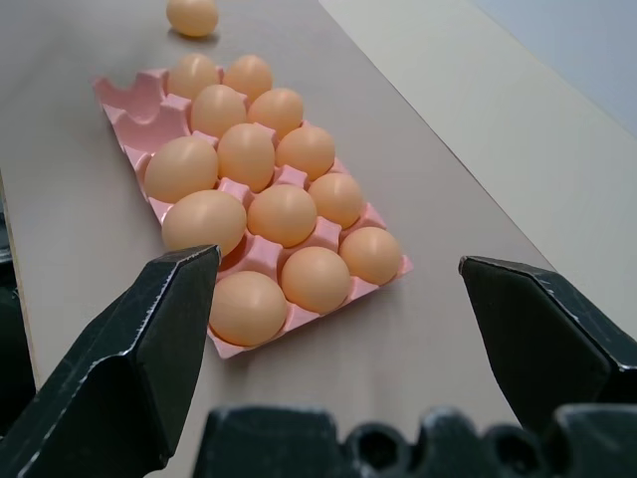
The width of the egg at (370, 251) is 4.0 cm.
